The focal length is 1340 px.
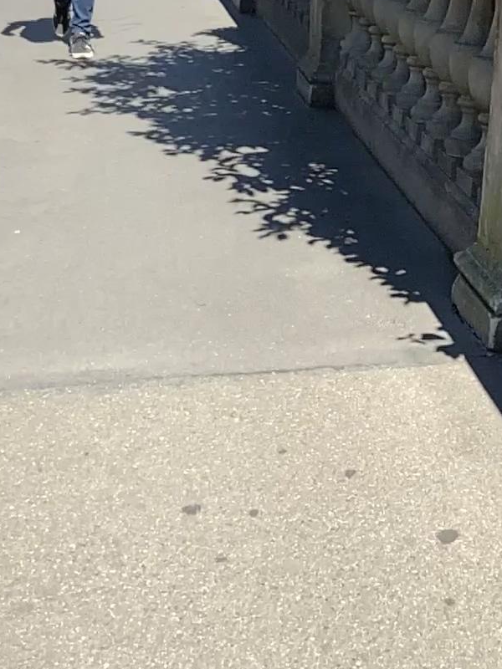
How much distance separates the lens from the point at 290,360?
3340 millimetres

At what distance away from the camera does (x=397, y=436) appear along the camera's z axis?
2.92 meters

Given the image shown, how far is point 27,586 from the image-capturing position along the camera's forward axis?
2.37 metres

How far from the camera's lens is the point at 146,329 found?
141 inches

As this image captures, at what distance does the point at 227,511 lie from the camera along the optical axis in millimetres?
2632

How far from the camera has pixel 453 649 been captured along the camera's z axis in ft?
7.11

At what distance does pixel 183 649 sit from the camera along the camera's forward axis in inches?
85.9

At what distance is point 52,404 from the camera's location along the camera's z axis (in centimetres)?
314
